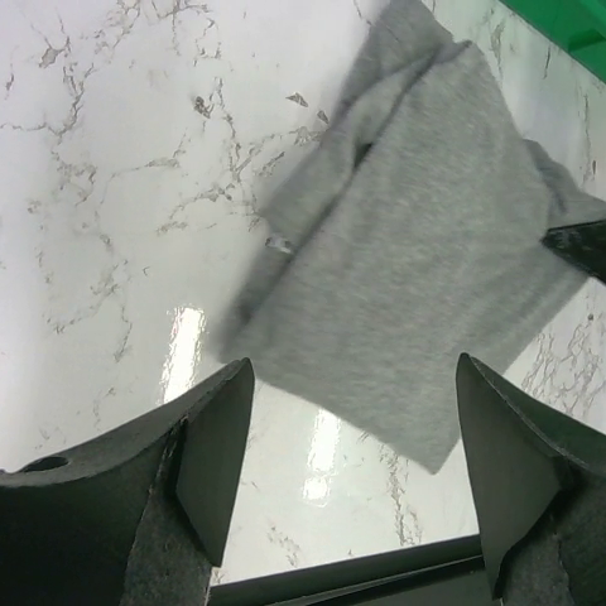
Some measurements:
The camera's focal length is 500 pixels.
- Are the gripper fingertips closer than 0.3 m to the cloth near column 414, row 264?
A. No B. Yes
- B
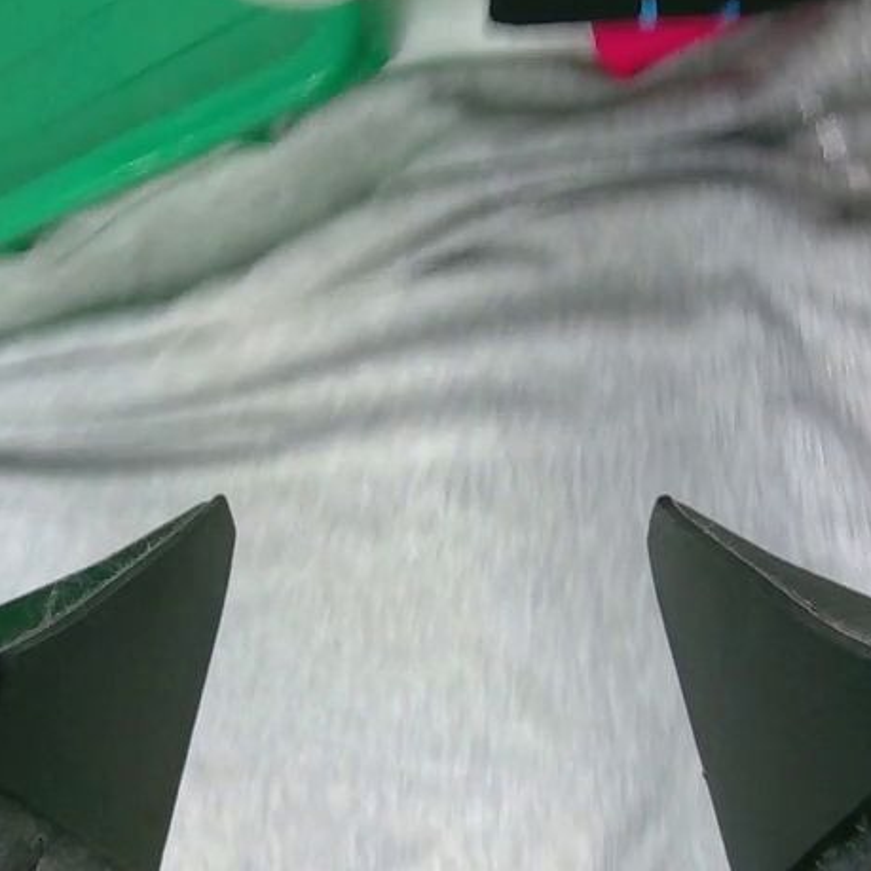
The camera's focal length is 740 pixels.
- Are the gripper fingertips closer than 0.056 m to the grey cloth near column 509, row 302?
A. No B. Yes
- A
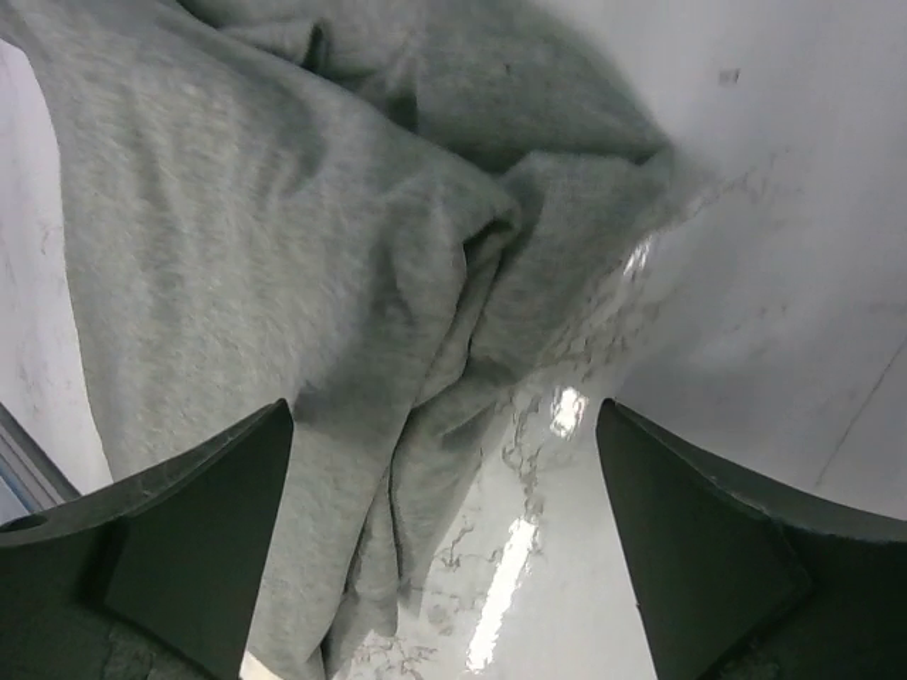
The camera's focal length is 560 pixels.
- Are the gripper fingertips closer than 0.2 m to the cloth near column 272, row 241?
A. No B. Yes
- B
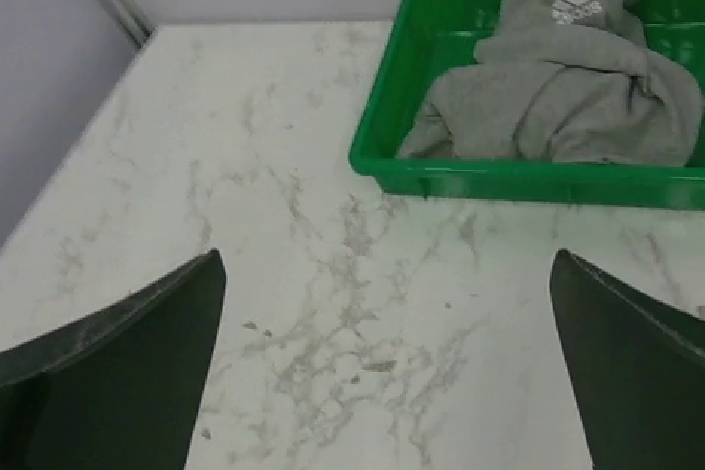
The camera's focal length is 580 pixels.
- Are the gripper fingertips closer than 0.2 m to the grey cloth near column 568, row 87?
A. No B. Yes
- A
